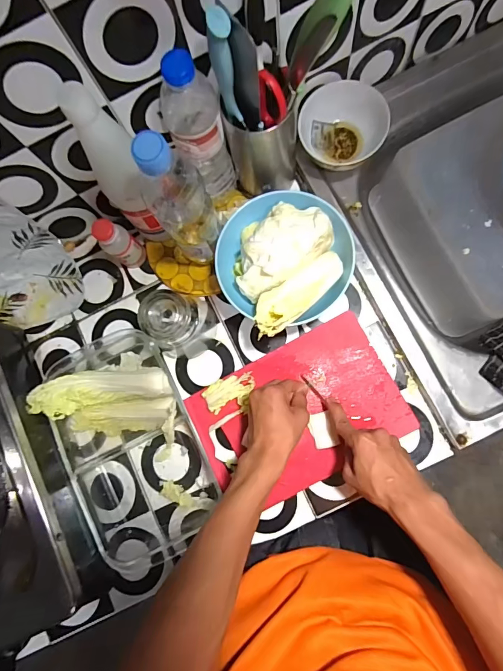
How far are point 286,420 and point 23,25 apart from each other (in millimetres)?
437

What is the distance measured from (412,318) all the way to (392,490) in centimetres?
22.6

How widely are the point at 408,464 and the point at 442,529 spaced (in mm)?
72

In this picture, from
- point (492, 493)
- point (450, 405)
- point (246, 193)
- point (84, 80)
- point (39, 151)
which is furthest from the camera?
point (492, 493)

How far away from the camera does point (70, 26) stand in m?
0.322

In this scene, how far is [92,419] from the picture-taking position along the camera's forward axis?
531 mm

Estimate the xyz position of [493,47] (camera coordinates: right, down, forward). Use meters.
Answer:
(0.348, -0.414, 0.545)

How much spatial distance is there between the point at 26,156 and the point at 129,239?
0.142m

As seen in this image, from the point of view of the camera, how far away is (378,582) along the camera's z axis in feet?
1.257

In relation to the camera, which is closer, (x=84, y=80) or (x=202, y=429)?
(x=84, y=80)

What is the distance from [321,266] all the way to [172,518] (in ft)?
1.278

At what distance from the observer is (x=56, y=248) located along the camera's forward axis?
56.5 cm

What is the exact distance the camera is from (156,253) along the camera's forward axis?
0.566 m

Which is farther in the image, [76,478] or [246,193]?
[246,193]

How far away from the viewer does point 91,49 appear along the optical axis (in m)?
0.346

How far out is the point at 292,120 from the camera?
0.440m

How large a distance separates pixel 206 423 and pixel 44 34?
1.465 feet

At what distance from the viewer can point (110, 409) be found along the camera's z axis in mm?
529

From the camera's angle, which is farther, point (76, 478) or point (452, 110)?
point (452, 110)

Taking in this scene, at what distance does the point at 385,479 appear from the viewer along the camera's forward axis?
0.408m

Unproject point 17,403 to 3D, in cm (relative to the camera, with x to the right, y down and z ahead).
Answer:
(-29.2, 8.5, 47.2)

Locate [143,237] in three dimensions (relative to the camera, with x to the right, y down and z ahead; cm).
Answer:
(-16.3, -14.9, 57.5)

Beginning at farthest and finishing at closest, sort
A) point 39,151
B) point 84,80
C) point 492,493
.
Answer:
1. point 492,493
2. point 39,151
3. point 84,80
